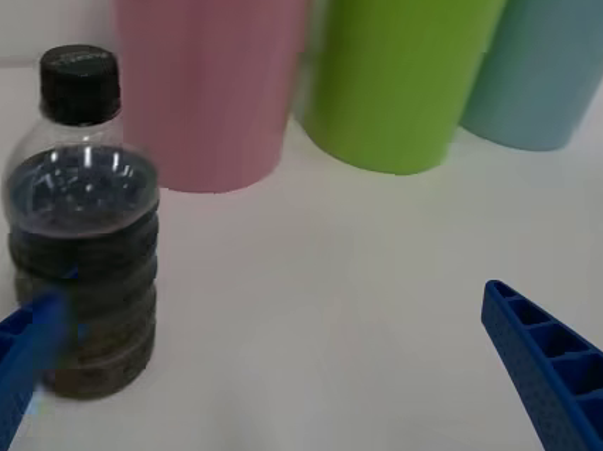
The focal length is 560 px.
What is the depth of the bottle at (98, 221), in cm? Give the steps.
Real size ≈ 6.2 cm
Endpoints: (9, 221), (157, 221)
Size in the image = 157 − 9 = 148 px
Depth = focal length × real size / size in the image = 560 × 6.2 / 148 = 23.5 cm
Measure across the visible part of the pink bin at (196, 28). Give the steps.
Real size ≈ 13.6 cm
Endpoints: (117, 19), (302, 42)
Size in the image = √((302 − 117)² + (42 − 19)²) = 186 px
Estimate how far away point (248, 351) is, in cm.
32.4
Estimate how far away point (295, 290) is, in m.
0.370
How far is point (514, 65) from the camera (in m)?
0.539
